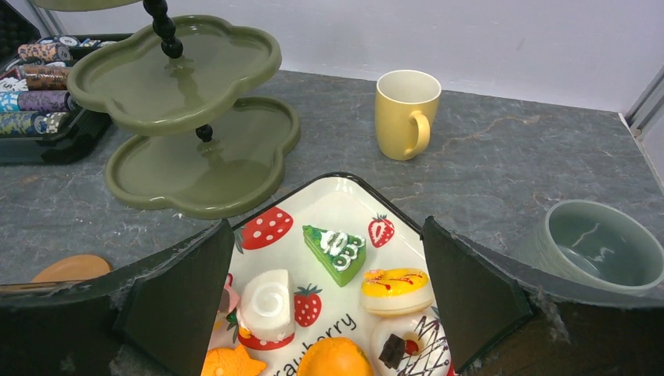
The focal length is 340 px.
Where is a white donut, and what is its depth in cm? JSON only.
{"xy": [416, 327], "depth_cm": 29.0}
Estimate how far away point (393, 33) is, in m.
0.583
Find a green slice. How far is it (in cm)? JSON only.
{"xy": [342, 256], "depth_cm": 32.8}
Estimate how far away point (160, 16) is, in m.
0.358
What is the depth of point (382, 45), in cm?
60.2
